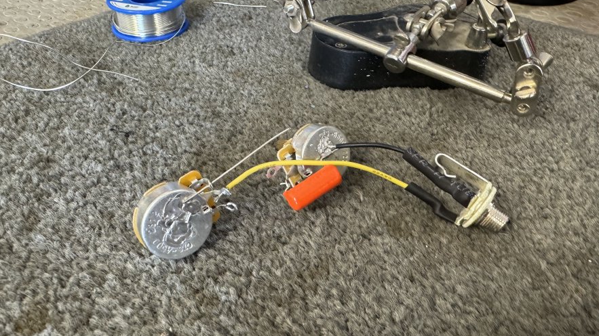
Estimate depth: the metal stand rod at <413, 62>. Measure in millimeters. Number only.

353

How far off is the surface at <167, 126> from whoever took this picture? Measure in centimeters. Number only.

37

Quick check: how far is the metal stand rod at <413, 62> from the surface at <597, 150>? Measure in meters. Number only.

0.12

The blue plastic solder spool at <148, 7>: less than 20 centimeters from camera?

No.

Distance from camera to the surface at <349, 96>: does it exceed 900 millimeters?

No.

